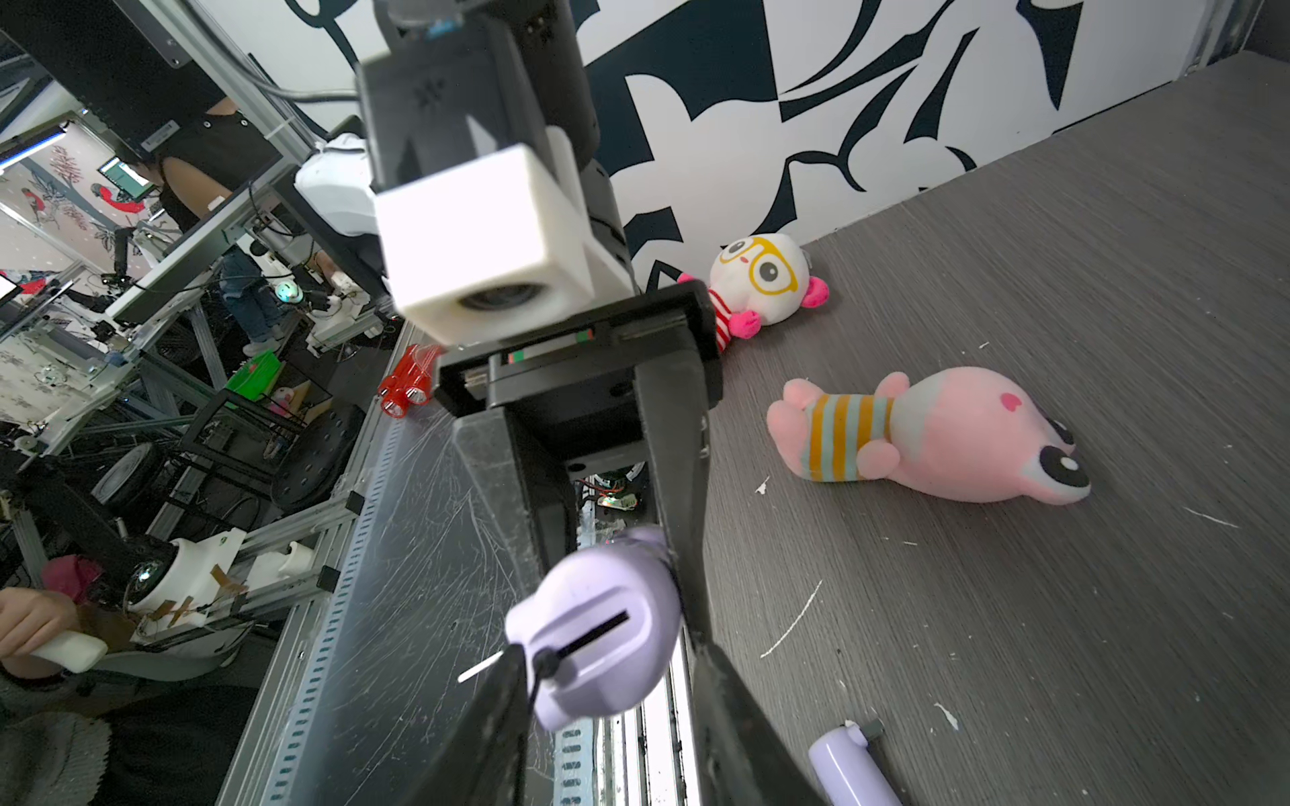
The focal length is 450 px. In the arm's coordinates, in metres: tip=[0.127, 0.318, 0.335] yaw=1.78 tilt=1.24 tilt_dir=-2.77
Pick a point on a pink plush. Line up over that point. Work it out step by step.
Pink plush: at (956, 434)
Where the gripper would land: (636, 672)
Error right in the image ≈ 0.152 m
Error up in the image ≈ 0.176 m
Image right, in the arm's axes = (cos(yaw), sin(yaw)) = (cos(1.78), sin(1.78)) = (-0.208, 0.978)
Image up, in the arm's axes = (-sin(yaw), cos(yaw)) = (-0.978, -0.208)
Move = error right × image right + error up × image up = 0.152 × (-0.208, 0.978) + 0.176 × (-0.978, -0.208) = (-0.204, 0.112) m
New position = tip + move = (0.127, 0.318) + (-0.204, 0.112) = (-0.077, 0.430) m
Length of the move = √((-0.204)² + 0.112²) = 0.233 m
Lined up already (within 0.02 m)? 0.233 ≥ 0.02, so no
